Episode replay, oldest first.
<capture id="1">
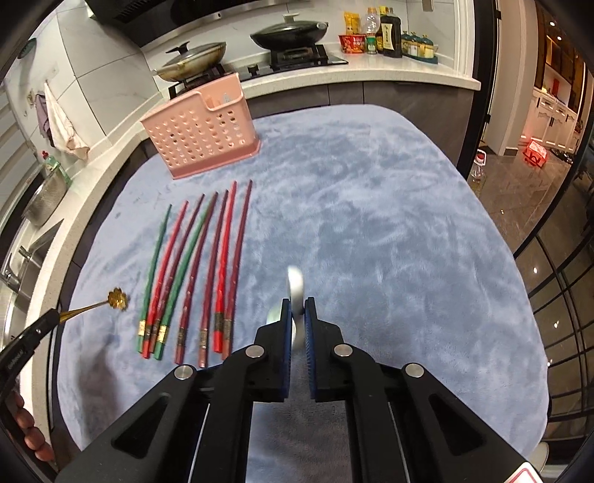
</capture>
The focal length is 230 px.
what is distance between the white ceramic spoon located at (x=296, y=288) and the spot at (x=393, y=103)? 0.847m
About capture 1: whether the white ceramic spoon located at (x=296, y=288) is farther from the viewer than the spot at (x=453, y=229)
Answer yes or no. no
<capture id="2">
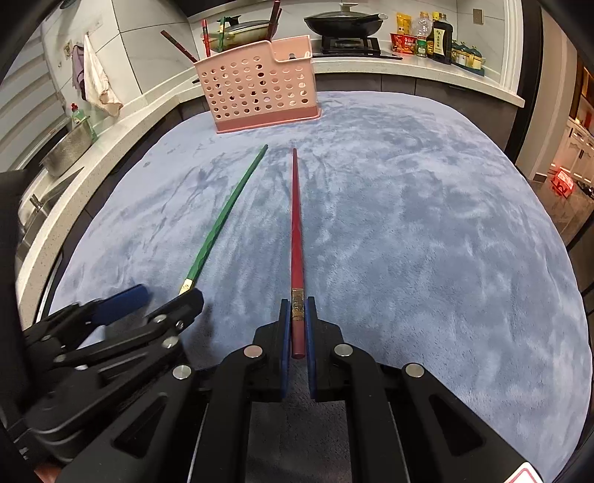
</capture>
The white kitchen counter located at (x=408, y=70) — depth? 0.495m
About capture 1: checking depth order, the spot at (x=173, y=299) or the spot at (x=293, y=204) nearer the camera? the spot at (x=173, y=299)
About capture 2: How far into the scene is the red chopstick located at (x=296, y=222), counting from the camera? 0.191m
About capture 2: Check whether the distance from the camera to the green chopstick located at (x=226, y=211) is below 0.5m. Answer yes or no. yes
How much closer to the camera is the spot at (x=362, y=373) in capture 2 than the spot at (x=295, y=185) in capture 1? 0.235m
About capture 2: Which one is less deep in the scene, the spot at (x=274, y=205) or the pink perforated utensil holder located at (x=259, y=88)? the spot at (x=274, y=205)
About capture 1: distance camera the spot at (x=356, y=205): 0.260m
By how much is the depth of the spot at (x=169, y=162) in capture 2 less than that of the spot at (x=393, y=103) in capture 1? 0.328m
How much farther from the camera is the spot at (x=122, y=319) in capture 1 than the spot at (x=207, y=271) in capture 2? 0.049m
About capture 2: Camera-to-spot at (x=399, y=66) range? 0.491m
